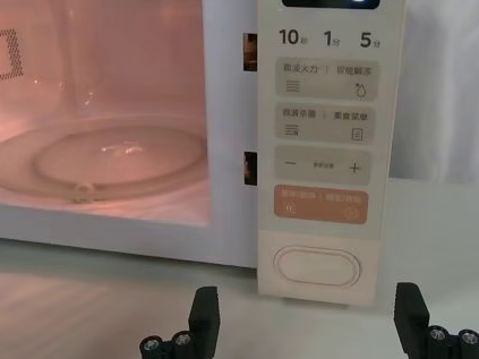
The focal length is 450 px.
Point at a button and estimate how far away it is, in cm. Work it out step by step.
Position in the image: (298, 263)
Edge pixels: (274, 261), (359, 270)
Apparent span = √((359 − 274)² + (270 − 261)²) = 85 px
Actual span ≈ 5.7 cm
Depth = focal length × actual span ÷ apparent span = 450 × 5.7 ÷ 85 = 30.2 cm
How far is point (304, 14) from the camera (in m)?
0.24
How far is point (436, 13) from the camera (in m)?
0.56
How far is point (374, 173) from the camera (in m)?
0.27
